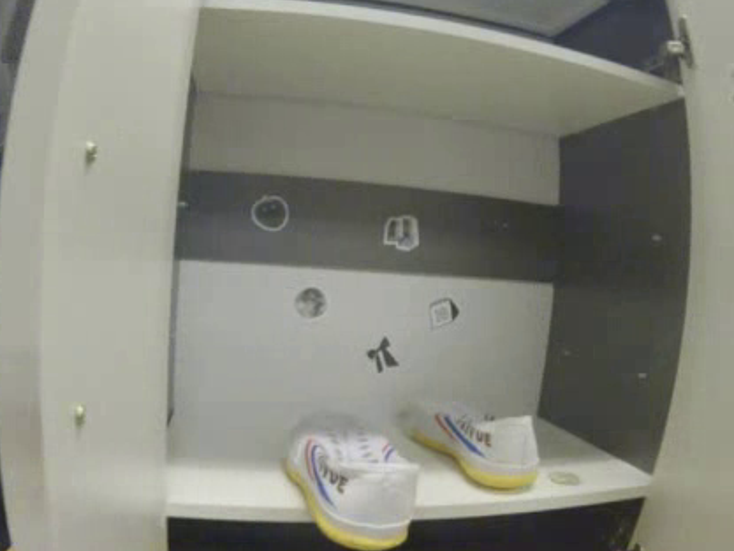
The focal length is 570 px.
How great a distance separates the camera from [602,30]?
0.644 meters

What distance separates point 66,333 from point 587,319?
663mm

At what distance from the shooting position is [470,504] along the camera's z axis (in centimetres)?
46.3

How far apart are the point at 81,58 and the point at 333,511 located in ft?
1.185

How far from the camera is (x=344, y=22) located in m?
0.446

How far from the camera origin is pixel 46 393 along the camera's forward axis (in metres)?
0.137

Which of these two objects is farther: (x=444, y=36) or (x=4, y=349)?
(x=444, y=36)

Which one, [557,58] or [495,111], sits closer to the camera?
[557,58]

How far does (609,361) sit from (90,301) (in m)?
0.620

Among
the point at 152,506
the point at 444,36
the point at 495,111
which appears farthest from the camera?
the point at 495,111

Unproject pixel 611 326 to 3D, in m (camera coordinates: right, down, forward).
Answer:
(0.305, 0.066, 0.647)

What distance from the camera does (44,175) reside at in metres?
0.131

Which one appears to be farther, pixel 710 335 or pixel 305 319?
pixel 305 319

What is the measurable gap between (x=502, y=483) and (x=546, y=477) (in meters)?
0.079

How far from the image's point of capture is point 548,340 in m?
0.776

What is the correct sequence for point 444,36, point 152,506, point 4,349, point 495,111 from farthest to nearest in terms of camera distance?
point 495,111, point 444,36, point 152,506, point 4,349

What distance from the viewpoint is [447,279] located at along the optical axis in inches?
29.05

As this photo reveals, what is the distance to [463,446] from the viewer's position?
0.537 m

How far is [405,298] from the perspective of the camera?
2.373 feet

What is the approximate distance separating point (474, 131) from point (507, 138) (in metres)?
0.053

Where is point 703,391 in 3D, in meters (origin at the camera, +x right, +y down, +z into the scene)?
(0.336, 0.120, 0.472)

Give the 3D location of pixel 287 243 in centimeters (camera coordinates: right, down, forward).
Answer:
(-9.6, -4.4, 68.1)

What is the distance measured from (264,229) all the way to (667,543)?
0.615 m
